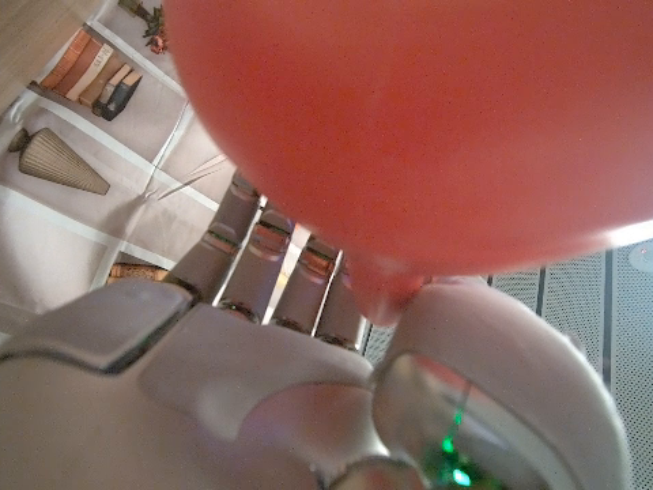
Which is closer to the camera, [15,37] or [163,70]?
[15,37]

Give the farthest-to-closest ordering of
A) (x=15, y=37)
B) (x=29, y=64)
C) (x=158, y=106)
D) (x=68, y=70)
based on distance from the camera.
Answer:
1. (x=158, y=106)
2. (x=68, y=70)
3. (x=29, y=64)
4. (x=15, y=37)

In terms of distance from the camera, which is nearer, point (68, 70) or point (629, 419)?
point (68, 70)

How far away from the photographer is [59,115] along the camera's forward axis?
48.4cm

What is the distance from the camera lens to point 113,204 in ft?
1.78

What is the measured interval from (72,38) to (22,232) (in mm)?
315

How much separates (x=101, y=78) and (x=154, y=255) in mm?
306

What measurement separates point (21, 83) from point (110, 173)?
0.16m

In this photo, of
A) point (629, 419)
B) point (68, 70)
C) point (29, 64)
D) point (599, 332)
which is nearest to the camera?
point (29, 64)

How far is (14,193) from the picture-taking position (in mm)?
441

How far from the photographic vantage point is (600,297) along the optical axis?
113.2 centimetres

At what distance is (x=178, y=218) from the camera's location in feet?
1.98

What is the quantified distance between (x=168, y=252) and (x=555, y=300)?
138.9 centimetres

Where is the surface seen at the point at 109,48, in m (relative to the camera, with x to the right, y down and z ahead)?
(-0.399, -0.333, 0.548)

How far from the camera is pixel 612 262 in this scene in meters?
1.17

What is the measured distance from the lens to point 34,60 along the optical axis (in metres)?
0.44

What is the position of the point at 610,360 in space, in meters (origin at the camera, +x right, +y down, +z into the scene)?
(0.924, 0.349, 1.026)

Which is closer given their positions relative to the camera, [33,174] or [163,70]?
[33,174]

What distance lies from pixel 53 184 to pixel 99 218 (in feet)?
0.26

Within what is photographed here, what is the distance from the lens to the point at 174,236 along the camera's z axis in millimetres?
594

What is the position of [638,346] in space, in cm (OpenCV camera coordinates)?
(98.3, 29.8, 99.7)

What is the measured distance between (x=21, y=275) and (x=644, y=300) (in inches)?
64.68

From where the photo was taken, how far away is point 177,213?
60.5cm
